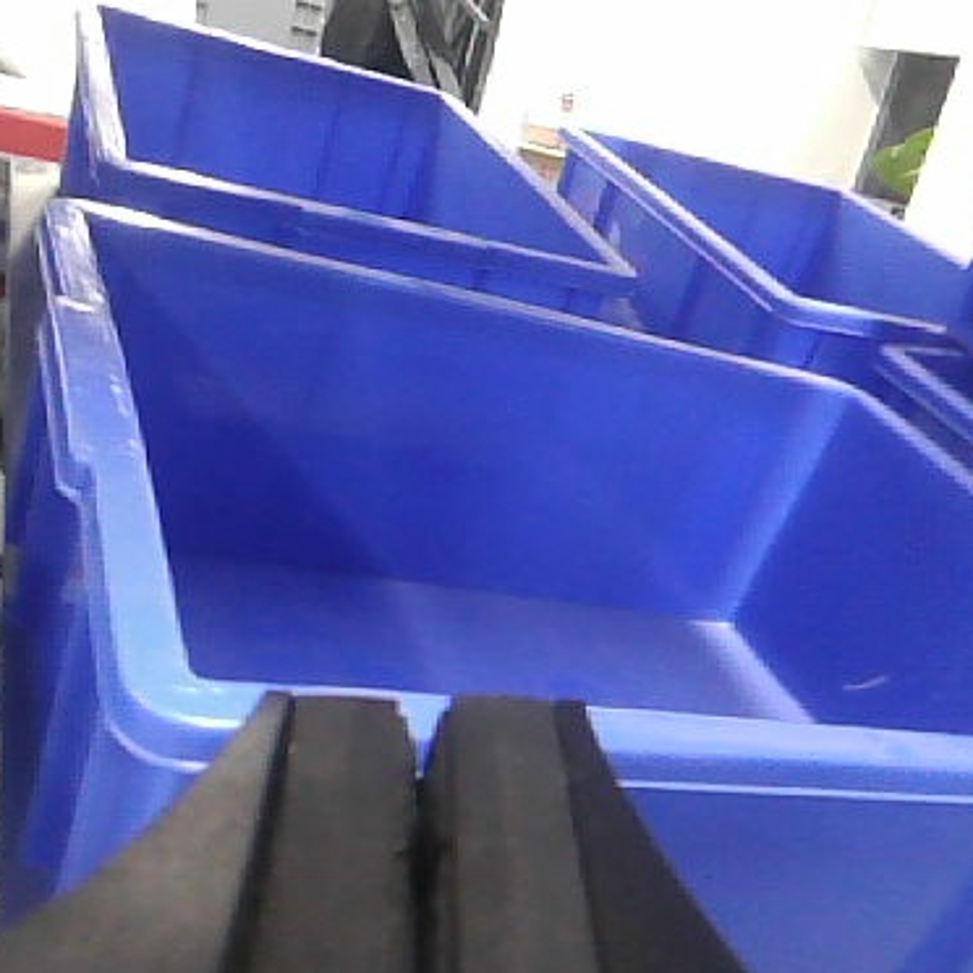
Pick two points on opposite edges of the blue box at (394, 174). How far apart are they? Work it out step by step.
Physical size ≈ 35.5 cm
Edge pixels: (76, 96), (579, 220)
Apparent size = √((579 - 76)² + (220 - 96)²) = 518 px
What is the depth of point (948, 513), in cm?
66.8
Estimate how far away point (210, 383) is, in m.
0.626
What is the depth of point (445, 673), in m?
0.647
